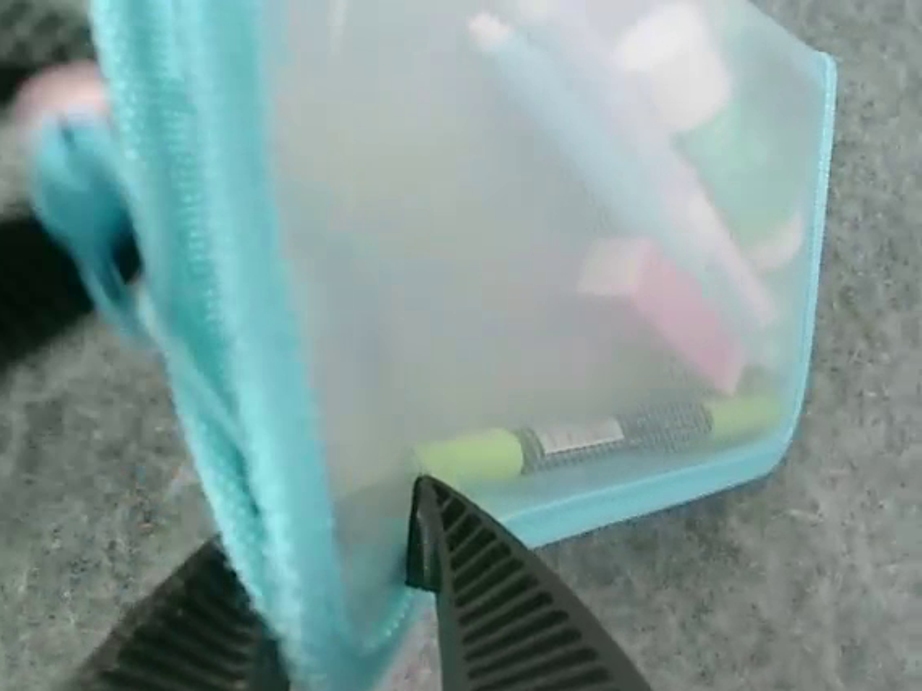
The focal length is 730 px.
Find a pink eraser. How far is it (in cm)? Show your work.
Position in the image: (660, 306)
Edges: (593, 250), (737, 382)
Size in pixels = √((737 − 593)² + (382 − 250)²) = 195 px
True size ≈ 5.9 cm
Distance = focal length × true size ÷ size in pixels = 730 × 5.9 ÷ 195 = 22.1 cm
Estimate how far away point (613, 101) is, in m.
0.21
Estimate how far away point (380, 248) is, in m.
0.18
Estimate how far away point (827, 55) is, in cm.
24.0
